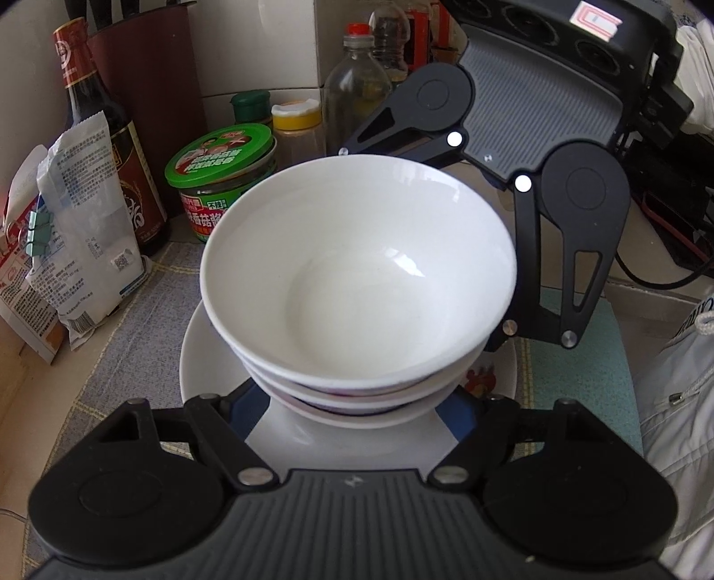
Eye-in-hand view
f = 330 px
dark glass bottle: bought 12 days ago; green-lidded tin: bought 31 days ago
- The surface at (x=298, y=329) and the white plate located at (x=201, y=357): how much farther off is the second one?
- 3 cm more distance.
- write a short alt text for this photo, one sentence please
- a black gripper holds a stack of white bowls over a white plate on a cluttered kitchen counter.
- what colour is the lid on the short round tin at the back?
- bright green
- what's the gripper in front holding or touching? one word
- bowls
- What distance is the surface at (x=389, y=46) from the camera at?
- Close to 31 cm.
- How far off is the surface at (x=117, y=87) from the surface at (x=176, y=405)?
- Just about 27 cm.
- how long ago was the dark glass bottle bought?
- 12 days ago
